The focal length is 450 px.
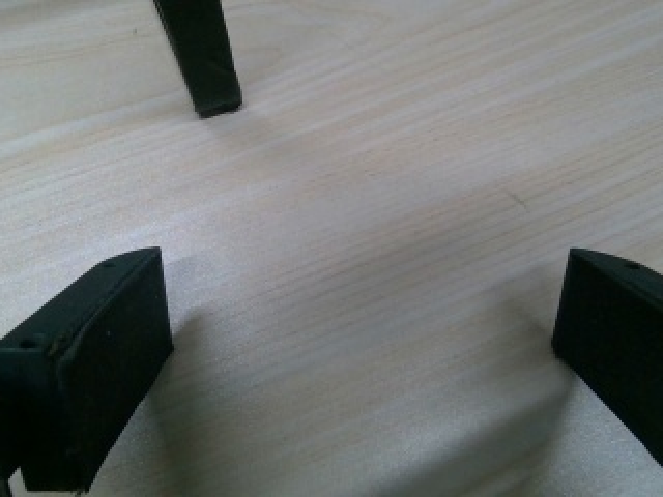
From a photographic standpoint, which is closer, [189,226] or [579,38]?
[189,226]

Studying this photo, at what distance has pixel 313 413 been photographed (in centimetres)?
11.5

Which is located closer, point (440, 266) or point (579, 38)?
point (440, 266)

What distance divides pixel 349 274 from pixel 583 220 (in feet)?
0.256

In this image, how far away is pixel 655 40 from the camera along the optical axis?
0.618 feet

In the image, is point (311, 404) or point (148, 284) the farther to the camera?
point (311, 404)

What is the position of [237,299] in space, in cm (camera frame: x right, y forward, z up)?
(-2.7, 12.9, -1.5)

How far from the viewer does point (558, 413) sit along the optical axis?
0.116m

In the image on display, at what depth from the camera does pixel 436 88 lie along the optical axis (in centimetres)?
17.2

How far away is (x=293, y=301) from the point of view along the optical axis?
0.129 m

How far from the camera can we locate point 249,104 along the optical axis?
0.541 feet

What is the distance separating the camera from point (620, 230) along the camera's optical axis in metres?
0.144

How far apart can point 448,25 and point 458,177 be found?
0.079m

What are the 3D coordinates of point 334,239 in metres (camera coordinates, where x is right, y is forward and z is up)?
(0.001, 0.140, 0.003)

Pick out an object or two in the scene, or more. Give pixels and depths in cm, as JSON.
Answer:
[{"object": "table", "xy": [382, 208], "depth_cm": 14.5}]

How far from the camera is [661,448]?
0.072 m

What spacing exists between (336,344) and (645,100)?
152 mm

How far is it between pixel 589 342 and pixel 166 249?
0.369ft
